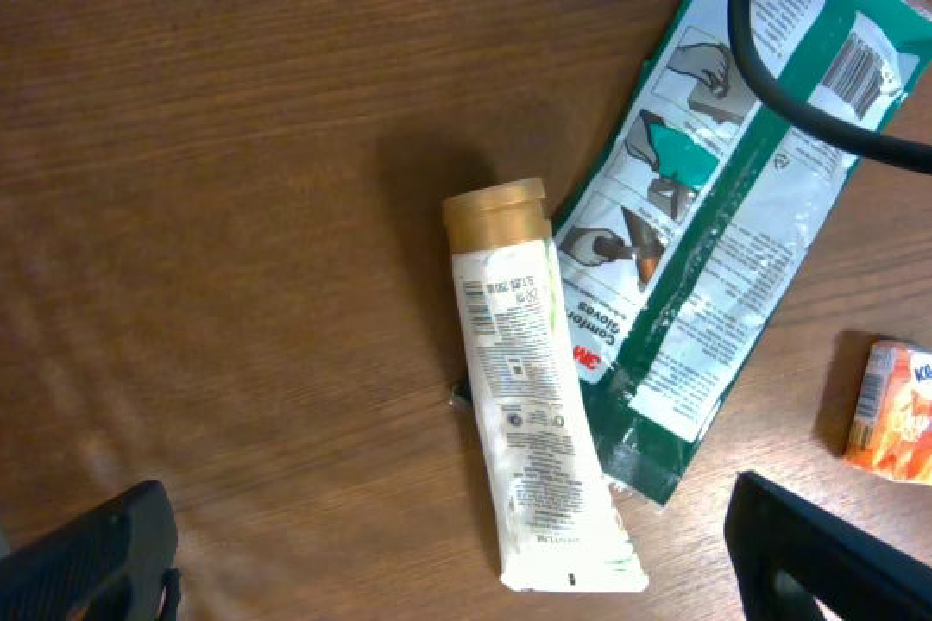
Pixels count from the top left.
Operator: If one sentence says the green glove pack at (729, 225) is not left of centre and another says the green glove pack at (729, 225) is not right of centre, which sentence is correct, the first or the second?
A. the first B. the second
Robot: A
Operator: If a hook dragged the small orange tissue pack at (913, 411) horizontally until it lined up with the picture's centre, would it move left or right?
A. right B. left
Robot: B
Operator: If the green glove pack at (729, 225) were removed, would the number of items to the right of the gripper, from the camera's view, go down?
A. no B. yes
Robot: B
Operator: Would choosing the small orange tissue pack at (913, 411) be an error if the request was for whichever of the small orange tissue pack at (913, 411) and the gold cap at (497, 216) is further right in the image?
A. yes B. no
Robot: B
